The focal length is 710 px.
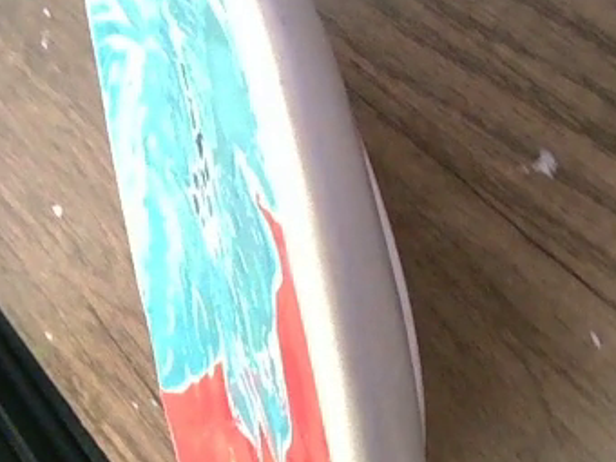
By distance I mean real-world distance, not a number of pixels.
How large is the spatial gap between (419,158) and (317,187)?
0.124m

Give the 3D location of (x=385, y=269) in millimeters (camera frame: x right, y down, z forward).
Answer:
(8, 4, 69)

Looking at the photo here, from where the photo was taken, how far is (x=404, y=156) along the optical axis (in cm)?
18.8

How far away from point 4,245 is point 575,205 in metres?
0.267

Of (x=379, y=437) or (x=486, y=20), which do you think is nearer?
(x=379, y=437)

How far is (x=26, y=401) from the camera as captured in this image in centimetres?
33.9

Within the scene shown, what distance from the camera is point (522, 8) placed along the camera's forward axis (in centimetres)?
16.4

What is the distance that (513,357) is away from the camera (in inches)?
6.62

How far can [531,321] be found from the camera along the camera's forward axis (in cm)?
16.5

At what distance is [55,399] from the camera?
0.321 m

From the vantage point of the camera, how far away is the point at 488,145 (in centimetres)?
17.1

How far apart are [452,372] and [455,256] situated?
3.0cm

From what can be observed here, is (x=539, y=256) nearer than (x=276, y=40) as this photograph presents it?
No

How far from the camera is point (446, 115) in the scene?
0.587 feet

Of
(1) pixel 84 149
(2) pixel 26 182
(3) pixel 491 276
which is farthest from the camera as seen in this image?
(2) pixel 26 182

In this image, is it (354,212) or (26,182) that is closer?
(354,212)

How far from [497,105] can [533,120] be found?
1.0 centimetres

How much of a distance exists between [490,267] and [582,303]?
0.082ft

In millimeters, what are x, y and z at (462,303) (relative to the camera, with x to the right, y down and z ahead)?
(40, 19, 177)

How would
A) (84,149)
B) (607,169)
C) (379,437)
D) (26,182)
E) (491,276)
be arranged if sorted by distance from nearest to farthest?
(379,437)
(607,169)
(491,276)
(84,149)
(26,182)

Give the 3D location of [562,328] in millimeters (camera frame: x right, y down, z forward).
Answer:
(60, 23, 159)

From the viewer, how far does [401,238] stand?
0.189 meters
